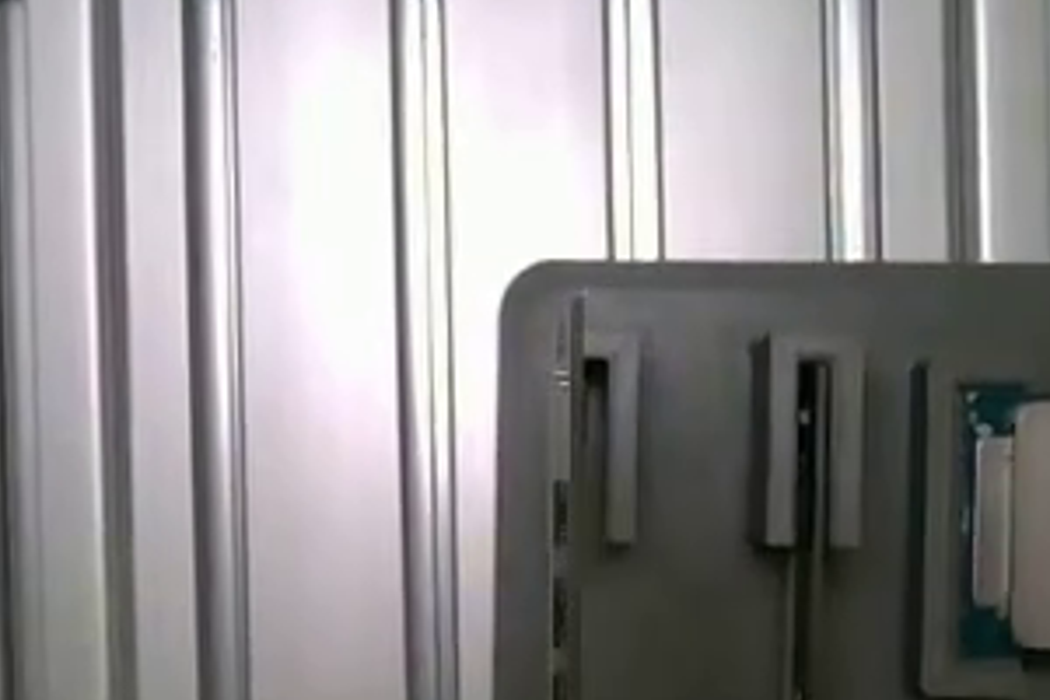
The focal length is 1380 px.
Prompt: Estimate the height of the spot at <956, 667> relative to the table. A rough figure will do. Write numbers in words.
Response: Two centimetres.

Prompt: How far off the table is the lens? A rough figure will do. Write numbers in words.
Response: Twenty-six centimetres.

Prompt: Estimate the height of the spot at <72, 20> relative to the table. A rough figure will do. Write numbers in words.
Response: Zero centimetres.

